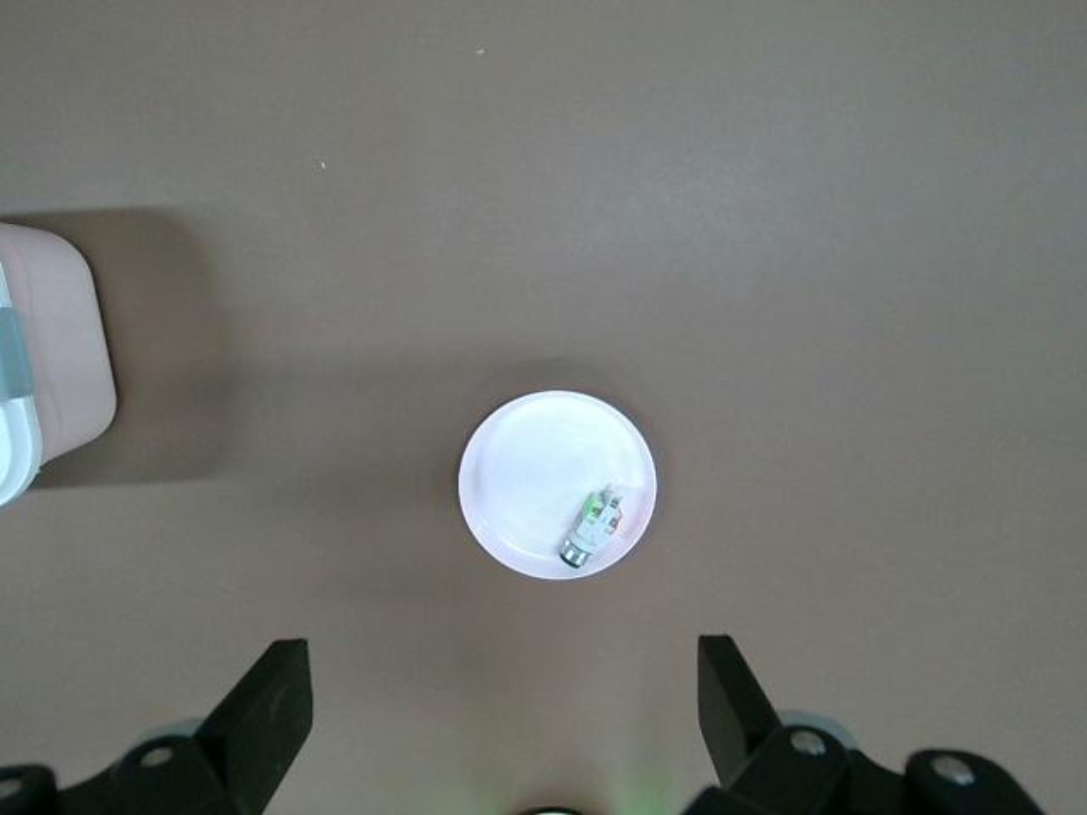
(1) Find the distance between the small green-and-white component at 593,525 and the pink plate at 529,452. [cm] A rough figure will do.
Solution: They're about 9 cm apart.
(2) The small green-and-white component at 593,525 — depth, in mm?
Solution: I'd estimate 603 mm.
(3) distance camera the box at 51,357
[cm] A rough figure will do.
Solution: 52 cm, roughly.
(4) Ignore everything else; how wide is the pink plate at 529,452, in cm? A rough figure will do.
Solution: Best guess: 19 cm.
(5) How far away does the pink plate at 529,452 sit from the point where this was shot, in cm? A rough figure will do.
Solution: Approximately 62 cm.
